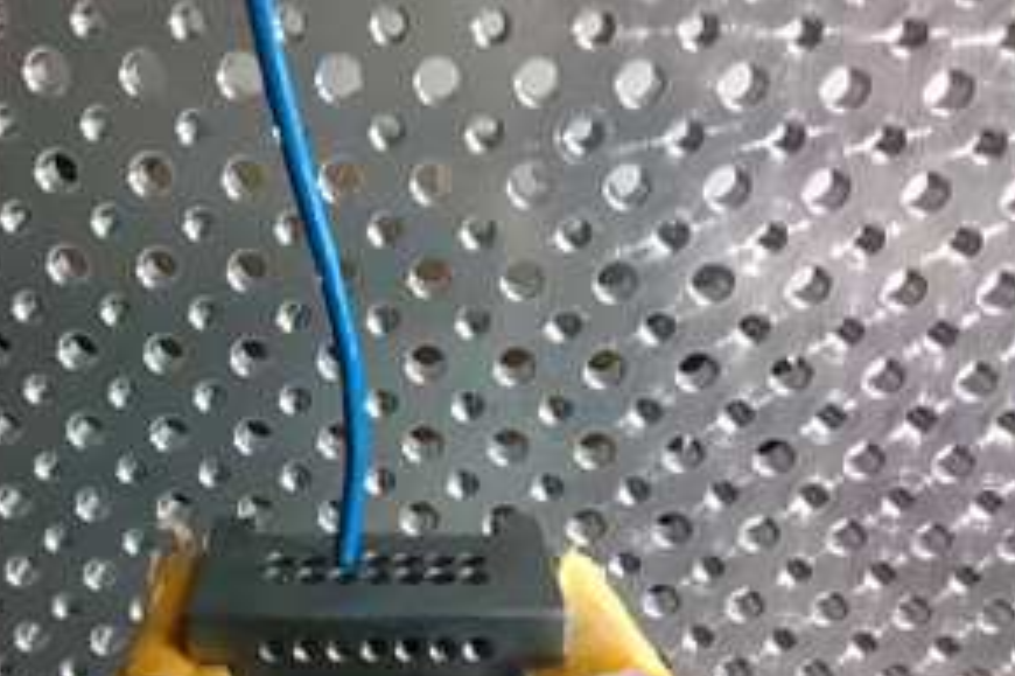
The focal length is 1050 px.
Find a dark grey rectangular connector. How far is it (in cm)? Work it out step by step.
Position in the image: (428, 625)
Endpoints: (190, 609), (561, 609)
Apparent size = 561 - 190 = 371 px
Actual size: about 4.1 cm
Distance = focal length * actual size / apparent size = 1050 * 4.1 / 371 = 11.6 cm
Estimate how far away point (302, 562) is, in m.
0.124
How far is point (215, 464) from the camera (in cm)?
25.6
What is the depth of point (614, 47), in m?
0.209
